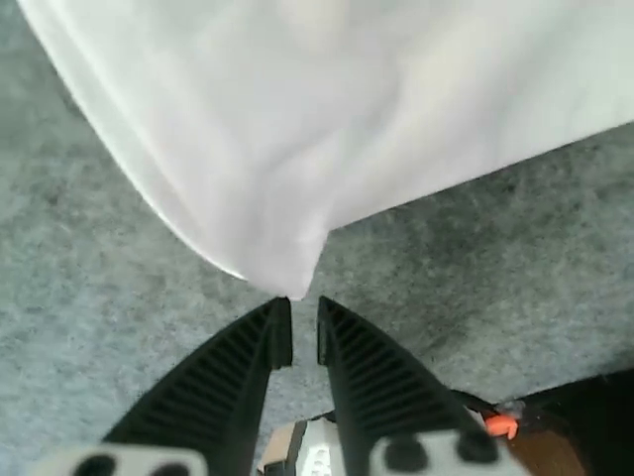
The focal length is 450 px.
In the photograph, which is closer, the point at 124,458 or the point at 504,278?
the point at 124,458

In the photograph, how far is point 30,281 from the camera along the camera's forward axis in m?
0.16

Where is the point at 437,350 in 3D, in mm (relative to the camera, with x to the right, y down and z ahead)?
(56, 51, 206)

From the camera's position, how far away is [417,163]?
14.4cm

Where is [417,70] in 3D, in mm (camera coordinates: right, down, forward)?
(29, -48, 127)

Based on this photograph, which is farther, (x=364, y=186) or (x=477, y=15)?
(x=364, y=186)

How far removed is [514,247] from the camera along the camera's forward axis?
17.1cm

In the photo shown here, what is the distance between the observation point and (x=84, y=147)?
0.431 ft

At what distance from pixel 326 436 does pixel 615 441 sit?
0.14 meters

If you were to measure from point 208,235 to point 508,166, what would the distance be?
4.08 inches

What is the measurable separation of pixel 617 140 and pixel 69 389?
23.5 cm

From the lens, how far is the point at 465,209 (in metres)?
0.16

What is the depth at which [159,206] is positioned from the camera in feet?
0.48

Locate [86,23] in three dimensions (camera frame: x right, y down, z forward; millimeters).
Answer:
(-57, -54, 112)

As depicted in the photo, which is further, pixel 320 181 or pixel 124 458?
pixel 320 181

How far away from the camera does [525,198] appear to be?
15.8 centimetres

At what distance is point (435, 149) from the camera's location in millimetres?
142

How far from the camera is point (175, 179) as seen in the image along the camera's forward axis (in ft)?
0.46

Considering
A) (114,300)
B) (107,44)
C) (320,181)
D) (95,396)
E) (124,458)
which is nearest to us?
(124,458)

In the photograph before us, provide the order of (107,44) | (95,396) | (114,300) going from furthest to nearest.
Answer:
1. (95,396)
2. (114,300)
3. (107,44)

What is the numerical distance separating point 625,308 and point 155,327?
205mm

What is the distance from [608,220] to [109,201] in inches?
6.97
